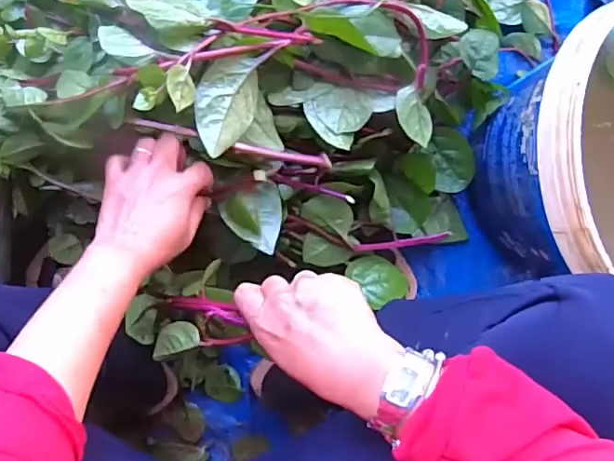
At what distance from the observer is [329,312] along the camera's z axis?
1.249ft

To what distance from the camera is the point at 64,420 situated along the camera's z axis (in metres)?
0.31

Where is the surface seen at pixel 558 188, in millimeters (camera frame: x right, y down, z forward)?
(197, -32, 417)

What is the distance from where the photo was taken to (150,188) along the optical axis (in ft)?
1.49

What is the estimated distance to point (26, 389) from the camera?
0.30m

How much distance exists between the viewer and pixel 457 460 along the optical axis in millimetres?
308

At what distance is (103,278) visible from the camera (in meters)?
0.40

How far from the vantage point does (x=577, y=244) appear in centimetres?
41.7

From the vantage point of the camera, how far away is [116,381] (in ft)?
2.04

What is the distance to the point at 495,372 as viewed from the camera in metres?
0.33
